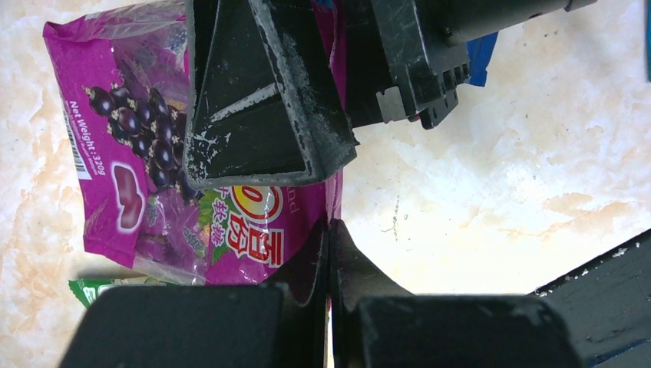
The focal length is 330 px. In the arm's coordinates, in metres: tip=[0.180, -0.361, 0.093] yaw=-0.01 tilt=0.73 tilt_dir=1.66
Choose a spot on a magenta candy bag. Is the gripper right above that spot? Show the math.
Magenta candy bag: at (218, 235)
Where the gripper would land: (341, 196)
Offset right in the image ≈ -0.054 m
Offset up in the image ≈ -0.008 m
Image right, in the arm's axes = (cos(yaw), sin(yaw)) = (cos(-0.01), sin(-0.01)) = (1.000, -0.010)
Image up, in the arm's axes = (-sin(yaw), cos(yaw)) = (0.010, 1.000)
Move = offset right × image right + offset up × image up = -0.054 × (1.000, -0.010) + (-0.008) × (0.010, 1.000) = (-0.054, -0.007) m
Target = tip + move = (0.180, -0.361) + (-0.054, -0.007) = (0.126, -0.368) m
Distance to move = √((-0.054)² + (-0.007)²) = 0.054 m
Lined up (within 0.02 m)? 0.054 ≥ 0.02, so no
